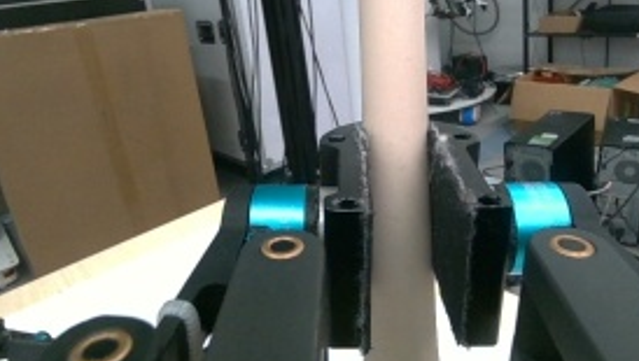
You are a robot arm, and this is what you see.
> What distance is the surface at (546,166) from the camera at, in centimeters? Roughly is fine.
Roughly 152 cm.
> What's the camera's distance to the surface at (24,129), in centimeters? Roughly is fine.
Roughly 178 cm.
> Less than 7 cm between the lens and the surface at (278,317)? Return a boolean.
True
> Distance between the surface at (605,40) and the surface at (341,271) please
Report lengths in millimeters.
Roughly 3149 mm.
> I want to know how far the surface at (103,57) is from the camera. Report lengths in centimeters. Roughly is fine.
Roughly 182 cm.
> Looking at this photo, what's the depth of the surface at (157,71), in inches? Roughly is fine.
Roughly 76 in.
